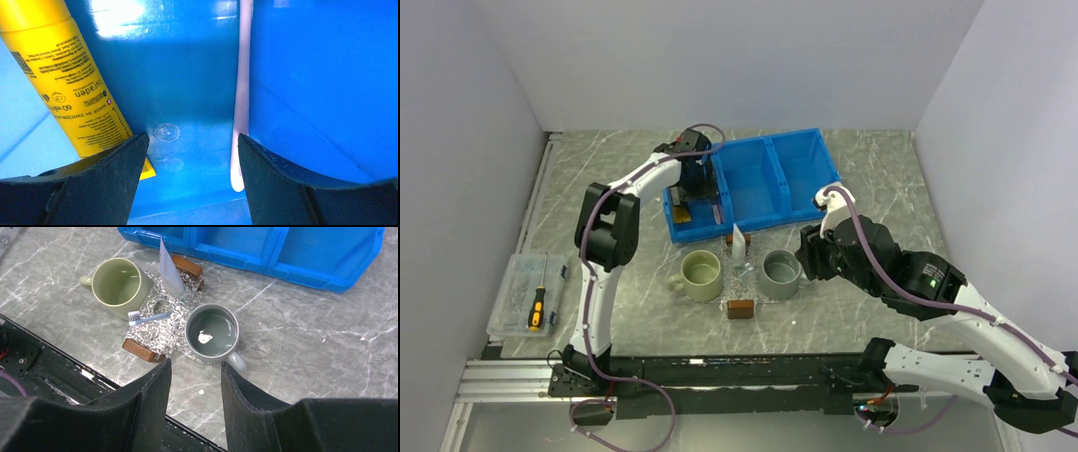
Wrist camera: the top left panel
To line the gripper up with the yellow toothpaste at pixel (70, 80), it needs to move 60 millimetres to the left.
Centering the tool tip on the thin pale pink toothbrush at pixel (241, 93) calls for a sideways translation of 36 millimetres to the right.
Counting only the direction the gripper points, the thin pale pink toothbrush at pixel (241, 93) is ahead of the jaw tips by 20 millimetres.
